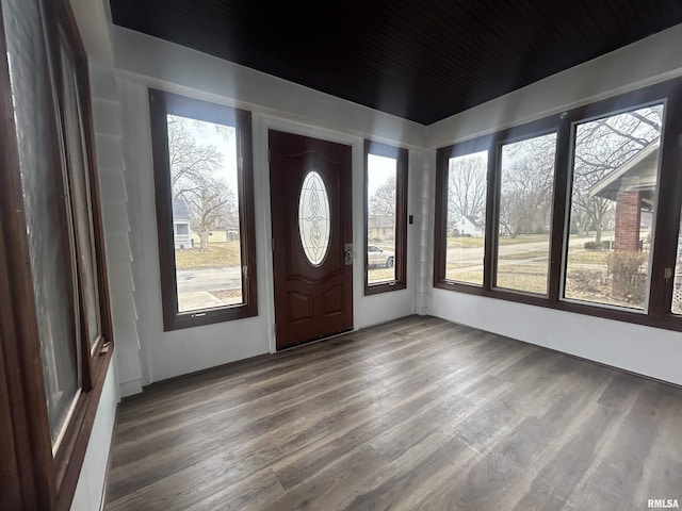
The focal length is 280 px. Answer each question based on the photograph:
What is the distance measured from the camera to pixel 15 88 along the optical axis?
85cm

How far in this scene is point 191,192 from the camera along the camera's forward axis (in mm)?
2543

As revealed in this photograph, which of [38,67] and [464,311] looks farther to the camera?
[464,311]

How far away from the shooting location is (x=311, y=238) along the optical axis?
3.27 meters

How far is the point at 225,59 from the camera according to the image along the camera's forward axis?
252cm

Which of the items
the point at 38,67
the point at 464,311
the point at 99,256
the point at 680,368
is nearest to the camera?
the point at 38,67

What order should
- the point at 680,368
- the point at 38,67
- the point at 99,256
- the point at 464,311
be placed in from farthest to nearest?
the point at 464,311
the point at 680,368
the point at 99,256
the point at 38,67

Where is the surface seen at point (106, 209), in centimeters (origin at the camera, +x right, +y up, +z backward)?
(-173, 34, -210)

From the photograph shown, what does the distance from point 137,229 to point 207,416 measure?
5.09 feet

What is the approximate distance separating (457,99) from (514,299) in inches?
96.2

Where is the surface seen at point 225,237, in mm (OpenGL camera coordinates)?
(-1113, 169, -2738)

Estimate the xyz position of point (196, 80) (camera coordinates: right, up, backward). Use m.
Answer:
(-1.21, 1.47, -2.39)

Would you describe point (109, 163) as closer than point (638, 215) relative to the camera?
Yes

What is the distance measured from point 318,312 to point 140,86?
266 cm

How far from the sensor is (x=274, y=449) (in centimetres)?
171

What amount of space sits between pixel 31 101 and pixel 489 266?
13.1 ft

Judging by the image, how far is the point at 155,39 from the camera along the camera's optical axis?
2225 millimetres

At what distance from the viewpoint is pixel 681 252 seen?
90.4 inches

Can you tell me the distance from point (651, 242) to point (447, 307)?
2168 millimetres

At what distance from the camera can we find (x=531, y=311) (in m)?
3.19

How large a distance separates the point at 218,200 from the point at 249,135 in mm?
707

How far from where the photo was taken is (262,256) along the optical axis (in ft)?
9.61

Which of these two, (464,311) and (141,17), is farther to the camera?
(464,311)
